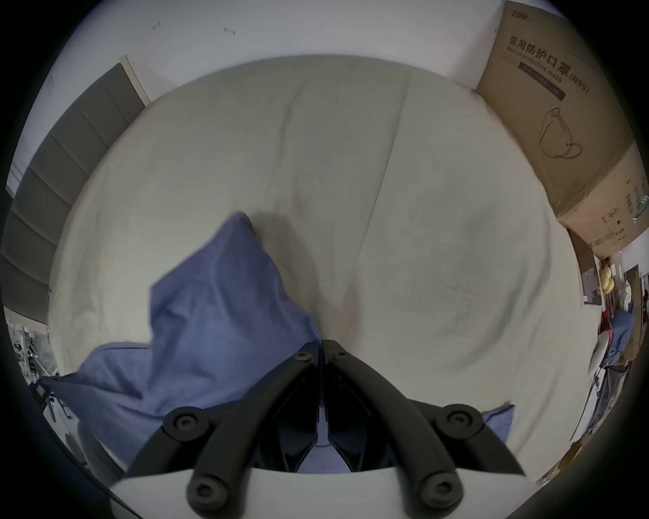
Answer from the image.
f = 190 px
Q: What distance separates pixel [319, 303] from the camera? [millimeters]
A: ~141 mm
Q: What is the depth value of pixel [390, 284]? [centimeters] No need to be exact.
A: ~14 cm
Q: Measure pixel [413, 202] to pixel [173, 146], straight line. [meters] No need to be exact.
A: ~0.38 m
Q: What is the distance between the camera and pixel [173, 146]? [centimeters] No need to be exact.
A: ~23 cm
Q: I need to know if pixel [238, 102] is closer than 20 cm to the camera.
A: No
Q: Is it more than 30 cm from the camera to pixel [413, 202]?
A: No
